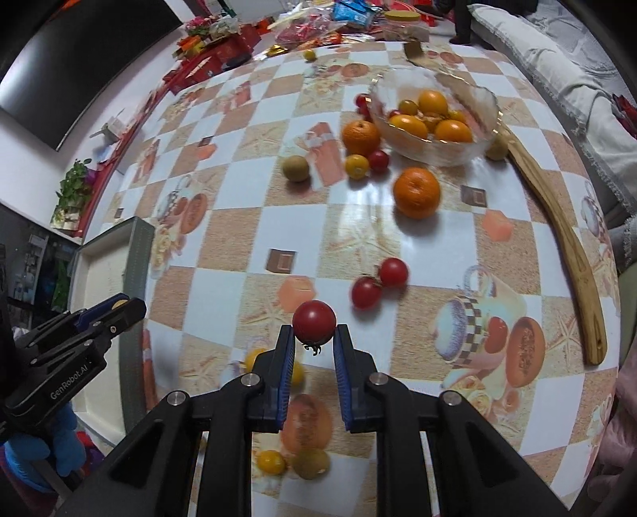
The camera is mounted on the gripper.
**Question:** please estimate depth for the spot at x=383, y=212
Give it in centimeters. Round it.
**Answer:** I'd say 19 cm.

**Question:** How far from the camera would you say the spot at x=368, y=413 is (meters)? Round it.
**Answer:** It's roughly 0.06 m from the lens.

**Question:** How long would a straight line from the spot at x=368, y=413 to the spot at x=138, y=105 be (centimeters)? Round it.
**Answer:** Just about 233 cm.

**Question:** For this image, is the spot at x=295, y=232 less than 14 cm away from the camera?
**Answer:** nope

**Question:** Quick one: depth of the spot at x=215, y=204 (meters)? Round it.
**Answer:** It's 0.25 m away.

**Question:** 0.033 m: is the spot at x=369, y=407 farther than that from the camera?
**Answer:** yep

